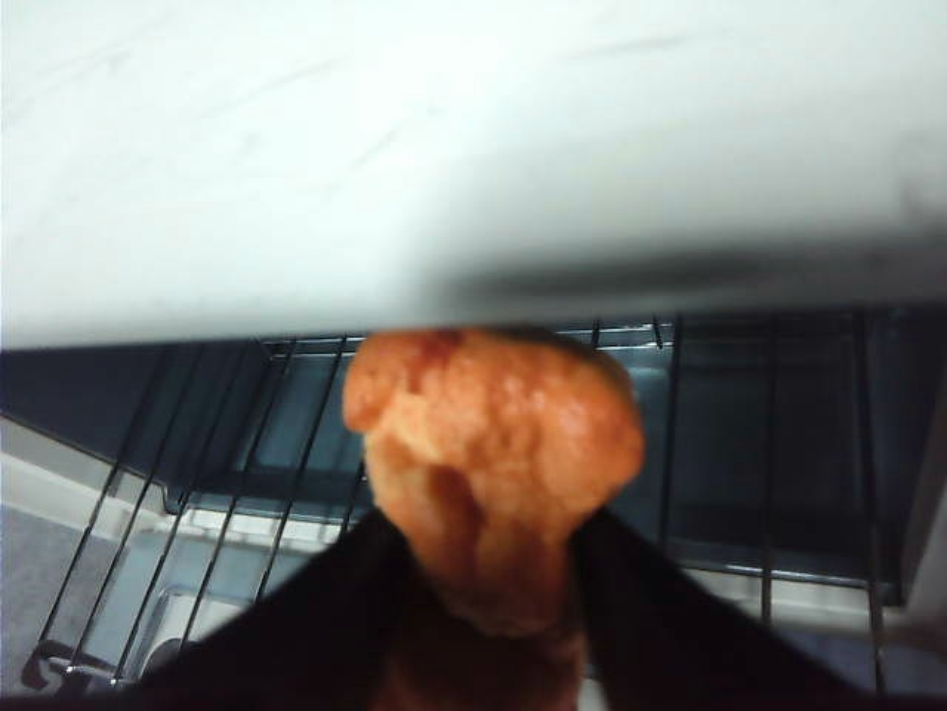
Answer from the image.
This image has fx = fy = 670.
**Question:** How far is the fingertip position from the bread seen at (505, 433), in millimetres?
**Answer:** 33

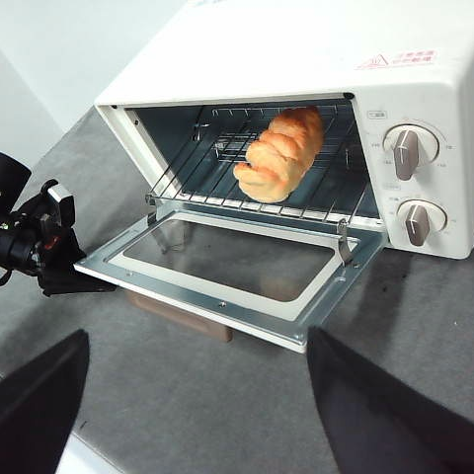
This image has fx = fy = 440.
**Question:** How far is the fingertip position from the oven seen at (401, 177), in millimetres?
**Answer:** 253

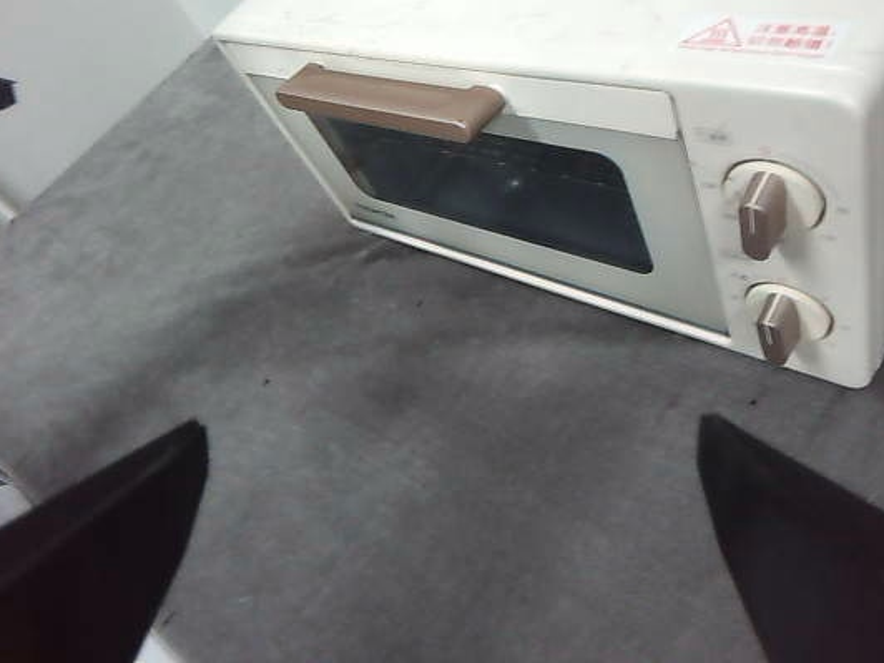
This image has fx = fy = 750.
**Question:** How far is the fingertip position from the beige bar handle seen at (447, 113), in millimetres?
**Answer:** 223

